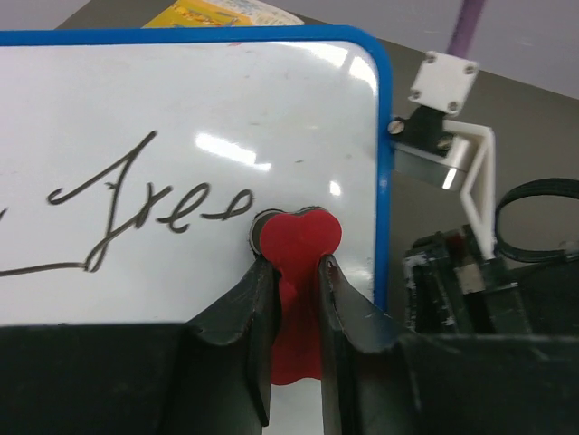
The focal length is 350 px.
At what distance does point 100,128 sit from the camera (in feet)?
0.48

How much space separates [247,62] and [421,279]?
0.359ft

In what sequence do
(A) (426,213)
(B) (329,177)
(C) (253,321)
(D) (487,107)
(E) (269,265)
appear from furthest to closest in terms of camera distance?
1. (D) (487,107)
2. (A) (426,213)
3. (B) (329,177)
4. (E) (269,265)
5. (C) (253,321)

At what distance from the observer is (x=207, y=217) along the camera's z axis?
0.16 meters

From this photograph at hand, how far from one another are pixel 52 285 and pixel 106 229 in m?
0.03

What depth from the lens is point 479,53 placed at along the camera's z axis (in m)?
0.35

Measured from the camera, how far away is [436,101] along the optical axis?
129mm

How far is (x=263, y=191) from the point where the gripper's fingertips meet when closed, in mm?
34

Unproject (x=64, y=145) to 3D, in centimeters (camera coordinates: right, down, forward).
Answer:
(-9.6, -3.0, 14.6)

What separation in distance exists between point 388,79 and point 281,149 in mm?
52

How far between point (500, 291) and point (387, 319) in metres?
0.06

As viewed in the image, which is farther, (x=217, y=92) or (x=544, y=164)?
(x=544, y=164)

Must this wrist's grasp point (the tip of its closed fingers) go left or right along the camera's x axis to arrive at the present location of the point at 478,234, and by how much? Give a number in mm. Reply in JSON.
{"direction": "right", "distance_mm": 65}

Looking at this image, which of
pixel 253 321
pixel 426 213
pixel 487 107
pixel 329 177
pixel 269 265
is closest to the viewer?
pixel 253 321

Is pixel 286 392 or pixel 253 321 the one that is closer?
pixel 253 321

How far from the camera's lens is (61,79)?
142 millimetres

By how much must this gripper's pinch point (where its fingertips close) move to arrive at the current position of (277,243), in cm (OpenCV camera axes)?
(-0.7, -1.0, -2.1)

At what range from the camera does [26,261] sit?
0.15 meters

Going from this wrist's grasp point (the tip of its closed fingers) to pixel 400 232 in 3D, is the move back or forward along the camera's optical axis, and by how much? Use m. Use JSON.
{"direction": "forward", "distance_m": 0.105}

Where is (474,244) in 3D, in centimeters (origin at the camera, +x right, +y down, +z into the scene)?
(6.7, 1.0, 13.1)

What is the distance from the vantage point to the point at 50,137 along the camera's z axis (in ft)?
0.48

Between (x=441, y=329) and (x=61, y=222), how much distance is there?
161 millimetres

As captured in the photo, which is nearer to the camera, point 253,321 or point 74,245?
point 253,321

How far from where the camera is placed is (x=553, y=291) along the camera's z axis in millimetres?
127

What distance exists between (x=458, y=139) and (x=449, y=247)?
42mm

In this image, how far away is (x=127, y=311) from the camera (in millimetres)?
162

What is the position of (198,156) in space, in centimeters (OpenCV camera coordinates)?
(-4.1, -2.7, 15.3)
